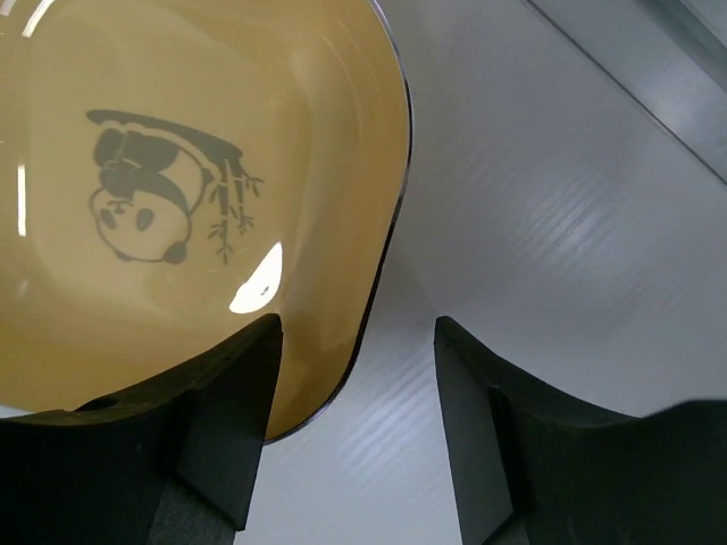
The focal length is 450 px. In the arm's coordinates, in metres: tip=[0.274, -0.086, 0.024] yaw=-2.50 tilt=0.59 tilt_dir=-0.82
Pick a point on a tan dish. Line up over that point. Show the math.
Tan dish: at (206, 153)
Where the gripper would land: (355, 326)
Gap right in the image ≈ -0.048 m
Gap up in the image ≈ 0.056 m
Image right, in the arm's axes = (cos(yaw), sin(yaw)) = (cos(-2.50), sin(-2.50)) = (-0.801, -0.598)
Image up, in the arm's axes = (-sin(yaw), cos(yaw)) = (0.598, -0.801)
Move = gap right · image right + gap up · image up = -0.048 · (-0.801, -0.598) + 0.056 · (0.598, -0.801) = (0.072, -0.016) m
New position = tip + move = (0.274, -0.086) + (0.072, -0.016) = (0.346, -0.102) m
Distance to move = √(0.072² + (-0.016)²) = 0.074 m
Lined up already (within 0.02 m)? 0.074 ≥ 0.02, so no
